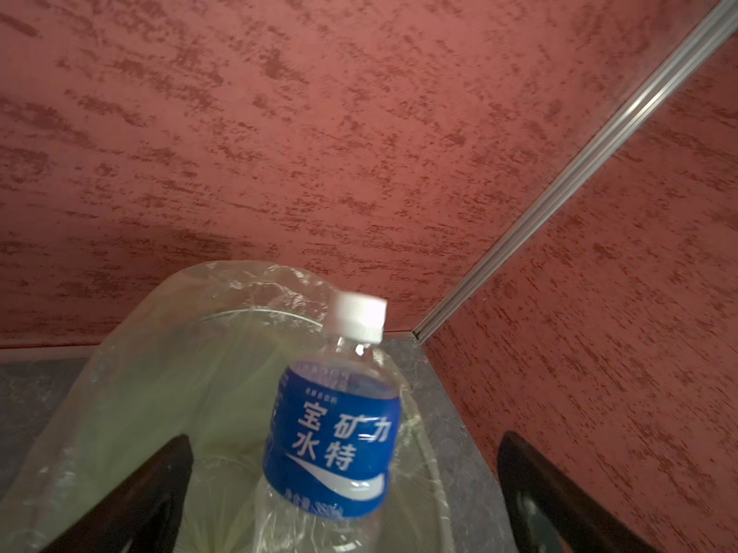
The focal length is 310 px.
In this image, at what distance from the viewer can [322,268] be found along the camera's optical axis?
54.7cm

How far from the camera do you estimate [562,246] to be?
2.310ft

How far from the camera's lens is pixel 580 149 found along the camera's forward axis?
2.133 ft

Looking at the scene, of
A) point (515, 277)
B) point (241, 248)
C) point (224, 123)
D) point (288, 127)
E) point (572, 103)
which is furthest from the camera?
point (515, 277)

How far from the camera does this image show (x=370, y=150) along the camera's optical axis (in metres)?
0.414

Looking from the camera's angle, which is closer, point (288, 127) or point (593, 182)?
point (288, 127)

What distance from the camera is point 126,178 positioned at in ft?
0.997

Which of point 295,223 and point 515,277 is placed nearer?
point 295,223

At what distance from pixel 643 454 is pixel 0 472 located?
3.044 feet

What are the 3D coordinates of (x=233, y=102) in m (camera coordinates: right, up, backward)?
(-0.136, 0.163, -0.300)

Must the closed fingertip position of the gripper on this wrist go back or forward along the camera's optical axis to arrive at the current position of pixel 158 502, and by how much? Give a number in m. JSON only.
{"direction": "back", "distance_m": 0.019}

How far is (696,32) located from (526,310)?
0.514 m

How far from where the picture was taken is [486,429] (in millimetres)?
800

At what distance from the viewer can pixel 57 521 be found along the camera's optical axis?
0.439 feet

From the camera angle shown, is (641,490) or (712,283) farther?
(641,490)

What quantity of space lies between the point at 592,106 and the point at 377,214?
414 mm

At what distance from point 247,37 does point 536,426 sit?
830 mm

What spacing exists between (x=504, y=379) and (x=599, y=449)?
0.653ft

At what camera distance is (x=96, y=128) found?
26.4 centimetres

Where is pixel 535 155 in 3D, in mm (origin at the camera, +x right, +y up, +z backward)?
(299, 207, -592)

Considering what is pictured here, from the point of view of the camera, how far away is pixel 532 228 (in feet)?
2.430

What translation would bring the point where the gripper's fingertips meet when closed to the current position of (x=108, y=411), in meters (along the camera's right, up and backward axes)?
(-0.152, -0.027, -0.085)

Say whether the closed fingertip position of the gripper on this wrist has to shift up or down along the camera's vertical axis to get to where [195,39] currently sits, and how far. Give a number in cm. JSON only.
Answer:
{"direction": "up", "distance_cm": 24.0}

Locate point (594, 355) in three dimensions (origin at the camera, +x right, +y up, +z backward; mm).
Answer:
(439, -145, -651)

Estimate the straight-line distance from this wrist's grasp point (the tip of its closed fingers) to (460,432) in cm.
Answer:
74.2

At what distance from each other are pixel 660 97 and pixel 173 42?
0.770 meters

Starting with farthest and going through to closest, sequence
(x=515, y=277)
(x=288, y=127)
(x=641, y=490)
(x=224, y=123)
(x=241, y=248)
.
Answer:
(x=515, y=277) → (x=641, y=490) → (x=241, y=248) → (x=288, y=127) → (x=224, y=123)
